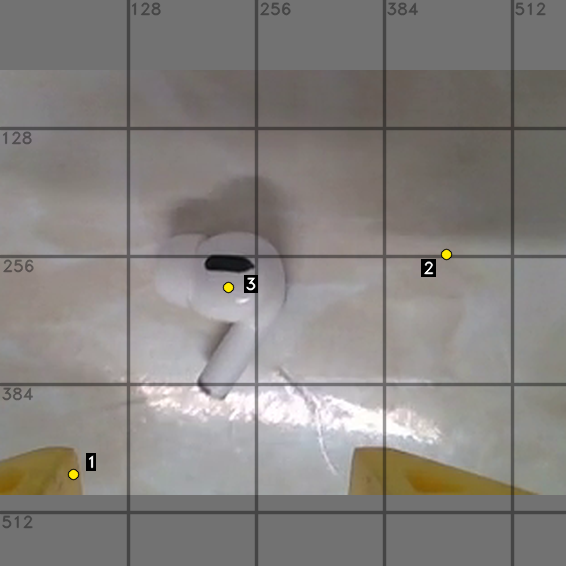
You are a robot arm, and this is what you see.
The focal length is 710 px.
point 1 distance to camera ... 0.090 m
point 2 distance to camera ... 0.126 m
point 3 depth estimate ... 0.118 m
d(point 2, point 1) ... 0.071 m
